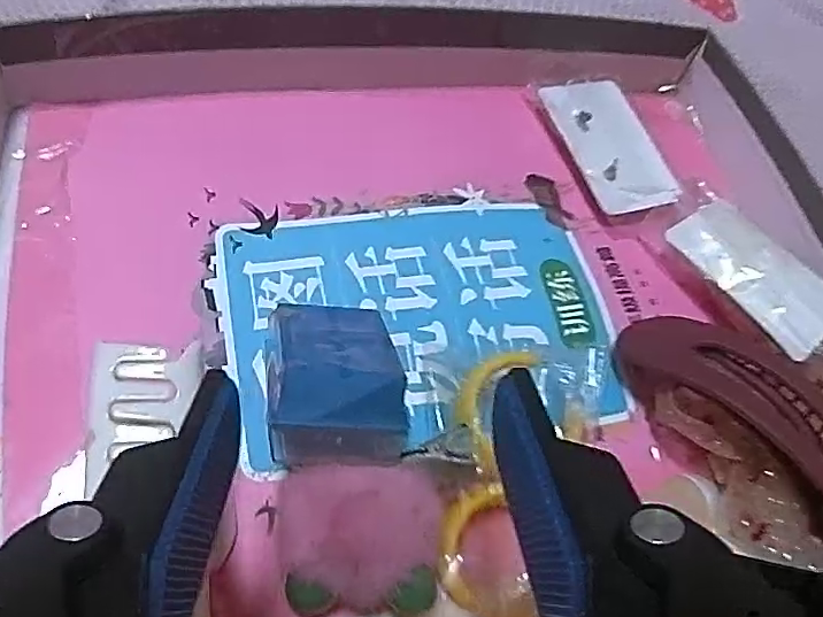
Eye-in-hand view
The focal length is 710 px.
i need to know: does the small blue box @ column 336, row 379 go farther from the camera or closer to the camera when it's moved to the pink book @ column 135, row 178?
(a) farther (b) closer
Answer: a
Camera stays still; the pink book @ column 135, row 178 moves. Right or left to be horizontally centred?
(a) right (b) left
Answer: a
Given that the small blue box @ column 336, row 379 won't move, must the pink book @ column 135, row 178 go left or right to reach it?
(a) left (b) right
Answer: b
